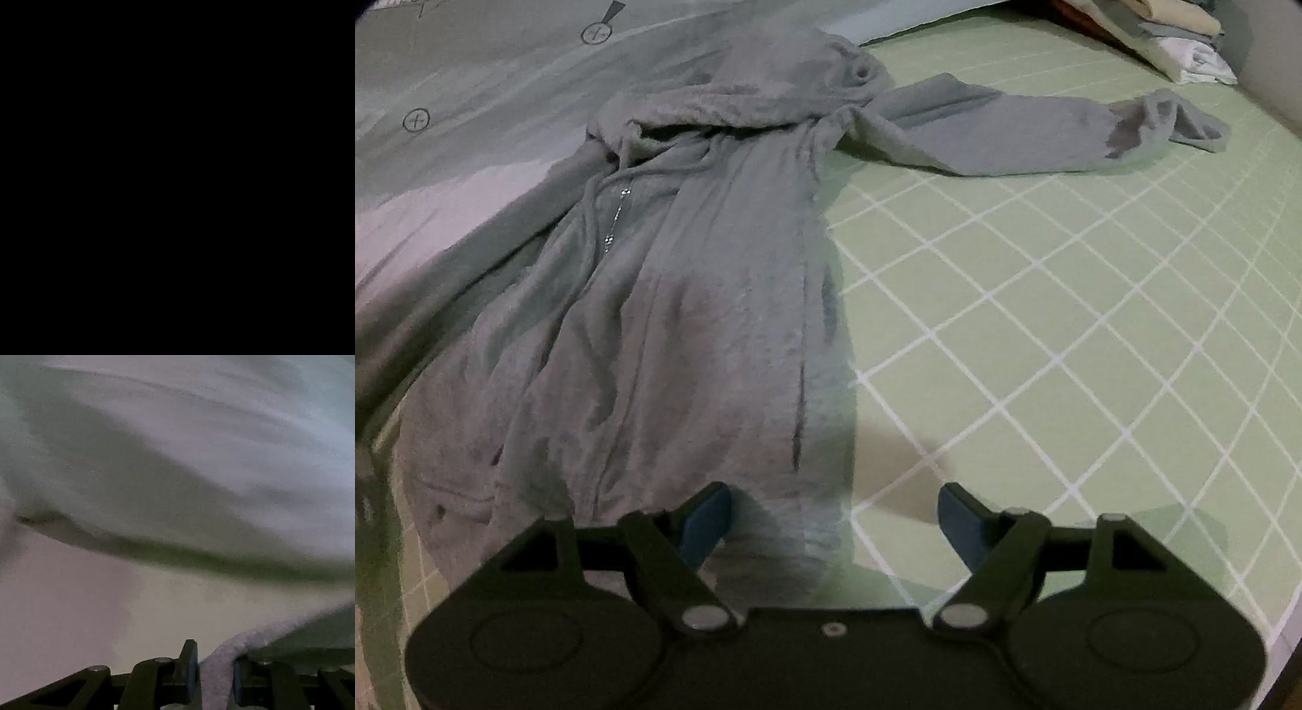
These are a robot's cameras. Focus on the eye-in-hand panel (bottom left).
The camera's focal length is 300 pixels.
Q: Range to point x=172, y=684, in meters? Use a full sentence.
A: Point x=172, y=684 is at a depth of 0.088 meters.
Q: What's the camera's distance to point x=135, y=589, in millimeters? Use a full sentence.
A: Along the camera's viewing axis, point x=135, y=589 is 304 millimeters out.
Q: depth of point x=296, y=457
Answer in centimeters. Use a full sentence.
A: The estimated depth of point x=296, y=457 from the camera is 26.6 centimeters.
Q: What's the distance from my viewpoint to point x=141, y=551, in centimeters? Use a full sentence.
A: Point x=141, y=551 appears at a camera distance of 34.8 centimeters.
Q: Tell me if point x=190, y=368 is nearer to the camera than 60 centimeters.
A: Yes
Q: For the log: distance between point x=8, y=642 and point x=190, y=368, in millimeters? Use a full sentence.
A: The straight-line distance between point x=8, y=642 and point x=190, y=368 is 321 millimeters.
